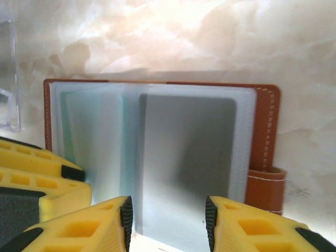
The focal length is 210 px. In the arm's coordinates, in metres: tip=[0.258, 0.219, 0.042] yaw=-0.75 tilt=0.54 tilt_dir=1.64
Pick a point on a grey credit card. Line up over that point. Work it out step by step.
Grey credit card: at (189, 157)
Where the gripper would land: (183, 191)
Error right in the image ≈ 0.003 m
Error up in the image ≈ 0.019 m
Image right, in the arm's axes = (cos(yaw), sin(yaw)) = (cos(-0.75), sin(-0.75)) = (0.732, -0.682)
Image up, in the arm's axes = (-sin(yaw), cos(yaw)) = (0.682, 0.732)
Move = error right * image right + error up * image up = 0.003 * (0.732, -0.682) + 0.019 * (0.682, 0.732) = (0.015, 0.012) m
Target = tip + move = (0.258, 0.219) + (0.015, 0.012) = (0.273, 0.231) m
Distance to move = sqrt(0.015^2 + 0.012^2) = 0.019 m
Lined up already (within 0.02 m)? 0.019 < 0.02, so yes
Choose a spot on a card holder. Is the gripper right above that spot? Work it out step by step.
Card holder: at (265, 126)
Where the gripper would land: (183, 191)
Error right in the image ≈ 0.039 m
Error up in the image ≈ 0.035 m
Image right, in the arm's axes = (cos(yaw), sin(yaw)) = (cos(-0.75), sin(-0.75)) = (0.732, -0.682)
Image up, in the arm's axes = (-sin(yaw), cos(yaw)) = (0.682, 0.732)
Move = error right * image right + error up * image up = 0.039 * (0.732, -0.682) + 0.035 * (0.682, 0.732) = (0.052, -0.001) m
Target = tip + move = (0.258, 0.219) + (0.052, -0.001) = (0.310, 0.218) m
Distance to move = sqrt(0.052^2 + (-0.001)^2) = 0.052 m
Lined up (within 0.02 m)? 0.052 >= 0.02, so no
